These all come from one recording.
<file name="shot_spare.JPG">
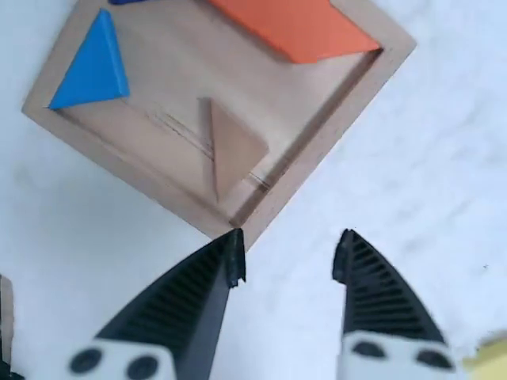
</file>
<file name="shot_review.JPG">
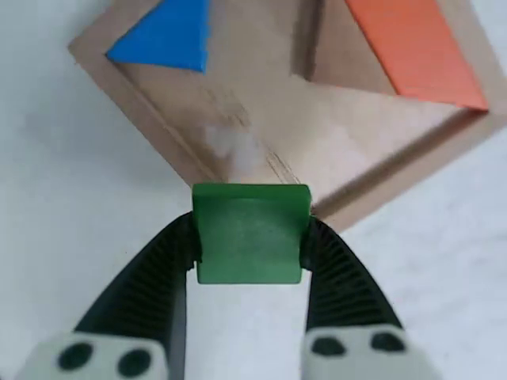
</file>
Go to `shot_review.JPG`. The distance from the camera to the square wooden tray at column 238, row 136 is 6.3 inches.
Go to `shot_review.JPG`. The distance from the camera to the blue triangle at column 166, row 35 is 5.6 inches.
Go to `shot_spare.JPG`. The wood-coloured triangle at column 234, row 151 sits 6.9 inches from the camera.
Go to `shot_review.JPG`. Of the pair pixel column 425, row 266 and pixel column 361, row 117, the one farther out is pixel column 425, row 266.
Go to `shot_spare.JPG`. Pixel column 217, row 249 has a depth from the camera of 4.7 inches.
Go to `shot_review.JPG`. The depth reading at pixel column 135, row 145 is 6.2 inches.
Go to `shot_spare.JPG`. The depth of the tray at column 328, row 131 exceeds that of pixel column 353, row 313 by 3.3 inches.
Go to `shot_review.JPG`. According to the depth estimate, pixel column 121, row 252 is 6.9 inches from the camera.
